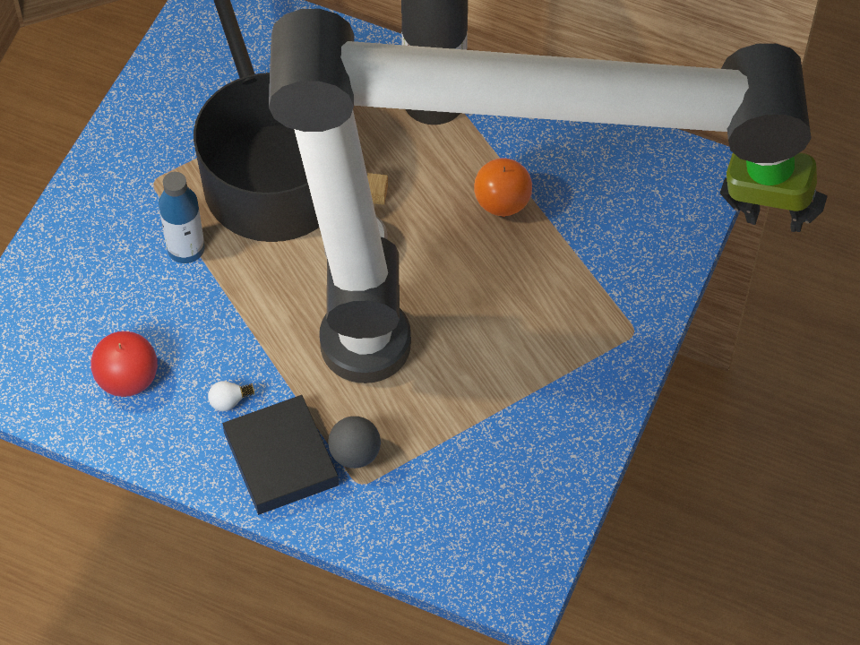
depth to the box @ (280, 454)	2.66 m.
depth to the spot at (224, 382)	2.70 m.
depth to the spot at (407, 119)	2.96 m.
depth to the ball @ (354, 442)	2.63 m.
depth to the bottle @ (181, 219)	2.75 m.
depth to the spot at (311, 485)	2.64 m.
